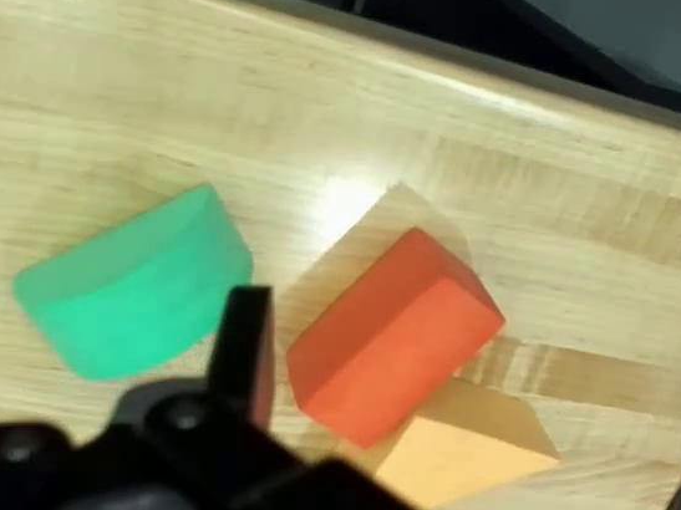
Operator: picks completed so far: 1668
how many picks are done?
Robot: 1668 picks
Operator: If you measured straight from the point at [462, 453] to the half-round at [133, 285] with a ruler, what would you get (centimeters)?
Robot: It's about 14.7 centimeters.
Operator: What is the direct line distance between the red block at [396, 337] and the point at [469, 215] (centimeters)?
Robot: ~6.1 centimeters
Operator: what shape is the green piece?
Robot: It's a half-round, with one flat side and one curved side.
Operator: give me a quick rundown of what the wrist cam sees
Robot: Three coloured blocks, one green, one red and one yellow-orange, sit on a light wood surface. Dark gripper parts cover the lower left, and there's something dark past the table edge at the top. A bright glare spot shows on the wood near the middle.
Operator: Is the point at [130, 55] or is the point at [634, 301] the farther one from the camera?
Robot: The point at [634, 301] is the farther one.
Operator: which one closer to camera, the point at [462, 453] or the half-round at [133, 285]?
Robot: I'd say the half-round.
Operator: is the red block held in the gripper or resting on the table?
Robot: resting on the table
